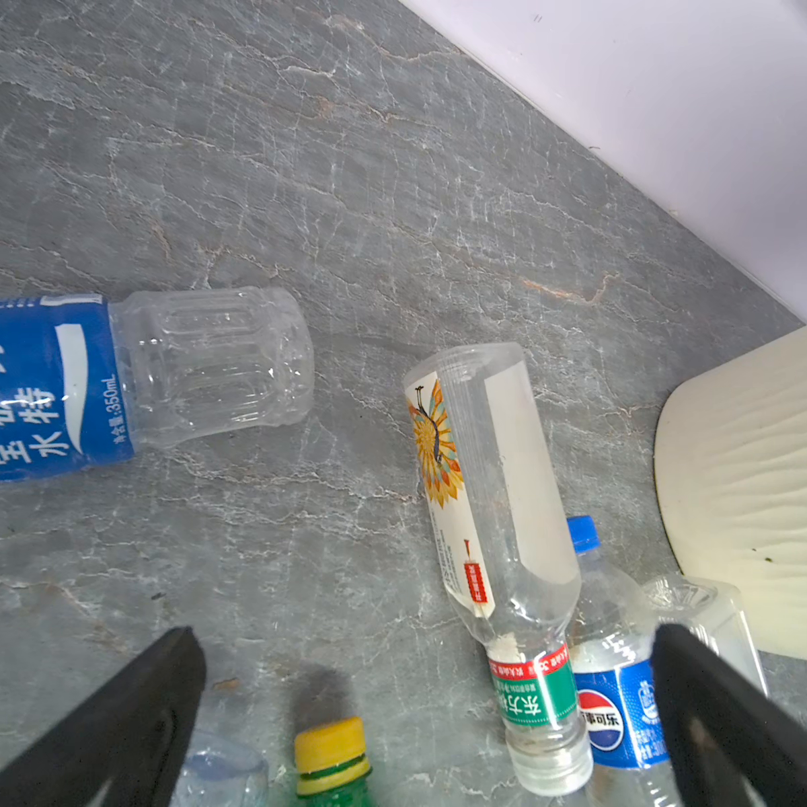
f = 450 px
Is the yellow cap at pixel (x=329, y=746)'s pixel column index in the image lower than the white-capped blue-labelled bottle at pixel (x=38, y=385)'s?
no

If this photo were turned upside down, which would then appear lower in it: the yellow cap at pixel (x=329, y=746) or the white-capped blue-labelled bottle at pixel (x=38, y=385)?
the white-capped blue-labelled bottle

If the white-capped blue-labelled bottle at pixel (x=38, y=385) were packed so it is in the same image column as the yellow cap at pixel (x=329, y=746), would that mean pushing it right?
yes

